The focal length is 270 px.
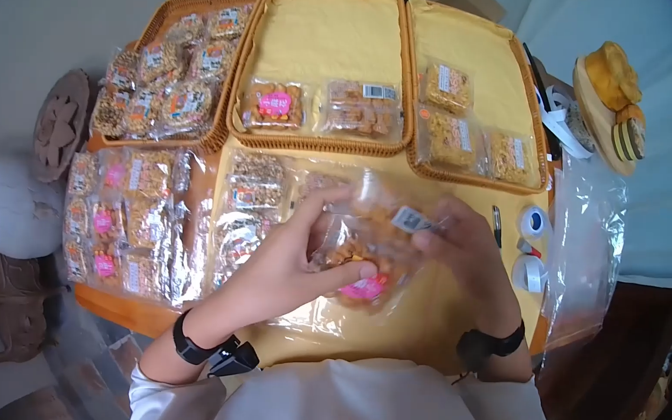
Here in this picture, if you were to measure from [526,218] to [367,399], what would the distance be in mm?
346

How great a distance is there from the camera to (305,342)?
1.080 ft

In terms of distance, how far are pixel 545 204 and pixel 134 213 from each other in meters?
0.666

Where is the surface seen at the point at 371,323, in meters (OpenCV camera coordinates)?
(0.050, 0.157, 0.343)

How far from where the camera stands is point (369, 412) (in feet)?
0.680

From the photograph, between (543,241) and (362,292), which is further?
(543,241)

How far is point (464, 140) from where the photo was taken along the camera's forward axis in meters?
0.310

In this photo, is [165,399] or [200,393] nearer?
[165,399]

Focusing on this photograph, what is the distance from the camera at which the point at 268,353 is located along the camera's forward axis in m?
0.326

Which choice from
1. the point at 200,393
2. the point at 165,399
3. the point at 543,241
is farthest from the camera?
the point at 543,241

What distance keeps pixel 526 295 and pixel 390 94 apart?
0.398m

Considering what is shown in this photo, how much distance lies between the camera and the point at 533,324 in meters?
0.352

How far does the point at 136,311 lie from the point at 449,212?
502 mm

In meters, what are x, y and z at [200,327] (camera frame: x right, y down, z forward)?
(-0.131, 0.115, 0.217)

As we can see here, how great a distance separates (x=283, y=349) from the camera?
32.6 cm

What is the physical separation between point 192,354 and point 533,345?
54.6cm

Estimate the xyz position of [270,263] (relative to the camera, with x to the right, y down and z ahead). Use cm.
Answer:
(-5.4, 4.5, 21.5)

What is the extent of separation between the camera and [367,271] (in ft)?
0.772

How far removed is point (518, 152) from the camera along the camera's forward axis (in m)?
0.313

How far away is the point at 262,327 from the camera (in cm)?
33.2

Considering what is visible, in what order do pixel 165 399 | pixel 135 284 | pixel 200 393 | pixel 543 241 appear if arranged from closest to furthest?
1. pixel 165 399
2. pixel 200 393
3. pixel 135 284
4. pixel 543 241

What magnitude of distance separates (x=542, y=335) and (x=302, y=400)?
1.460ft

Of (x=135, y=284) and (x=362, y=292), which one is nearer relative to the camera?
(x=362, y=292)
